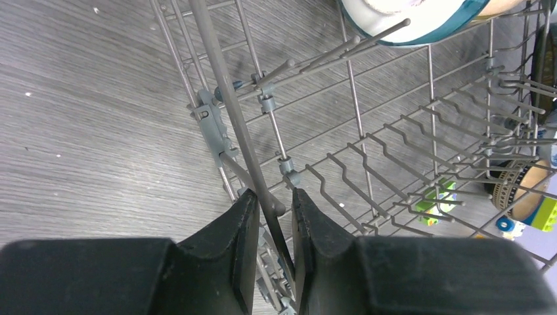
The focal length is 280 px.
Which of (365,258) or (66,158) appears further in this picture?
(66,158)

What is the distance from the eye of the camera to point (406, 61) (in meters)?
0.336

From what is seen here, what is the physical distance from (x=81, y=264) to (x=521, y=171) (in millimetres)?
583

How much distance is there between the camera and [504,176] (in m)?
0.466

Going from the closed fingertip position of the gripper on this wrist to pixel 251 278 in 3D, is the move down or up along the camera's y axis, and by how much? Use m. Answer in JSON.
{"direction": "down", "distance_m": 0.034}

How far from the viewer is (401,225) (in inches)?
15.97

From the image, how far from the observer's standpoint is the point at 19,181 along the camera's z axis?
20.1cm

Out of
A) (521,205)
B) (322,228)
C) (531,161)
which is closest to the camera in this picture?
(322,228)

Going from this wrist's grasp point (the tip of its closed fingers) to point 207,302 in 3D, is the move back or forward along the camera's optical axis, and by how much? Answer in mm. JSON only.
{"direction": "back", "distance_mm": 94}

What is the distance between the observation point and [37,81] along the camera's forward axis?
190 millimetres

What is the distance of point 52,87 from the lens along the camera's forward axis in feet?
0.637

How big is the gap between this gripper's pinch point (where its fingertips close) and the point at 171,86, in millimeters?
139

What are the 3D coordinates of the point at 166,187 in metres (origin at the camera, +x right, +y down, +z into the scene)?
(-0.099, 0.025, 0.250)

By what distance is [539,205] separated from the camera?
54.1 centimetres

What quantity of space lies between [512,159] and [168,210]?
1.658ft

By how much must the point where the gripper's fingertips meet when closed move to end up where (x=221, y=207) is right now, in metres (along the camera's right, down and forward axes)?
(-0.054, 0.030, 0.132)

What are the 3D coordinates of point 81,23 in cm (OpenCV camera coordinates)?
(-13.4, -9.3, 19.2)

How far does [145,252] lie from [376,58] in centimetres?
33.0

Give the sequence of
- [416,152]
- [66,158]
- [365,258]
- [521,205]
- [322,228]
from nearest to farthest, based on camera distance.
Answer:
[365,258] < [322,228] < [66,158] < [416,152] < [521,205]

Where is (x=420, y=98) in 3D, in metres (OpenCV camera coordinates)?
(0.184, -0.080, 0.366)

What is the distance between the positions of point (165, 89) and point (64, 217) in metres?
0.128

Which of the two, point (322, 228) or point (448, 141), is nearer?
point (322, 228)

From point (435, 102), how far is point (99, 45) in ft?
1.247

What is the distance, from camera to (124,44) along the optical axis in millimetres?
206

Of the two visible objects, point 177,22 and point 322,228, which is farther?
point 177,22

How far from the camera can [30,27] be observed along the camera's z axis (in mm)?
181

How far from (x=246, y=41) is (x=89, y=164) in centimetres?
16.0
